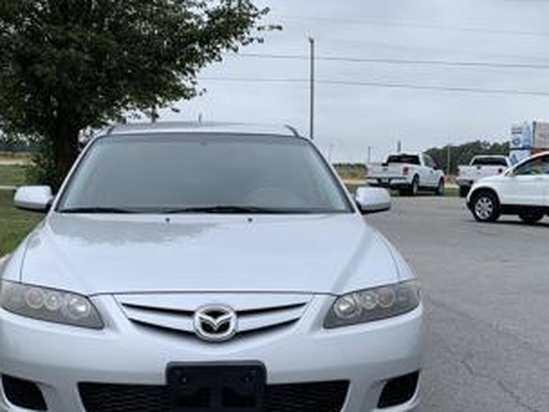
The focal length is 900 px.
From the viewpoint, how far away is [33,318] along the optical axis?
375 cm

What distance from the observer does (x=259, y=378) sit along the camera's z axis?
352 centimetres

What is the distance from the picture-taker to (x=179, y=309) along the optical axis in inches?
141

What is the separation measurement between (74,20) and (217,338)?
1982 centimetres

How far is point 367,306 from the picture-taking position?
12.7ft

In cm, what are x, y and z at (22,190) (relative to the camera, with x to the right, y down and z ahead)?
(-157, -10, 557)

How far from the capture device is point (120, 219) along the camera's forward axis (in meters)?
4.71

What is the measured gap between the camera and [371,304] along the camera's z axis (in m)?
3.89

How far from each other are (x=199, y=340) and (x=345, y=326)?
2.10ft

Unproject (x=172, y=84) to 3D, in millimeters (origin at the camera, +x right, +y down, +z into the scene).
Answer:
(-2626, -3103, 23403)

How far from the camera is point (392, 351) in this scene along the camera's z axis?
12.6 feet

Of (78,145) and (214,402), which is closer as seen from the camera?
(214,402)

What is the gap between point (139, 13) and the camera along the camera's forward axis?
74.4 ft

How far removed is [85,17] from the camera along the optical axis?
22.3 metres

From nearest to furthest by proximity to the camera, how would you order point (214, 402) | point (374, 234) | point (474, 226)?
1. point (214, 402)
2. point (374, 234)
3. point (474, 226)

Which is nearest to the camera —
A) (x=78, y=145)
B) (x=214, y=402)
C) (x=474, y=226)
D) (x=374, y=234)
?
(x=214, y=402)

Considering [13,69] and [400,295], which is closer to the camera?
[400,295]

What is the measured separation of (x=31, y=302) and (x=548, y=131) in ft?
171

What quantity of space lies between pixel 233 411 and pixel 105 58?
61.0 feet

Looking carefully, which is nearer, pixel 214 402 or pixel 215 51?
pixel 214 402

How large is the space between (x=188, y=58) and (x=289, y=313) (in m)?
19.7

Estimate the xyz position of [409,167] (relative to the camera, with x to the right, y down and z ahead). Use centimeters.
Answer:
(580, -164, 3973)

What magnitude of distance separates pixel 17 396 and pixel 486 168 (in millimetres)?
39755
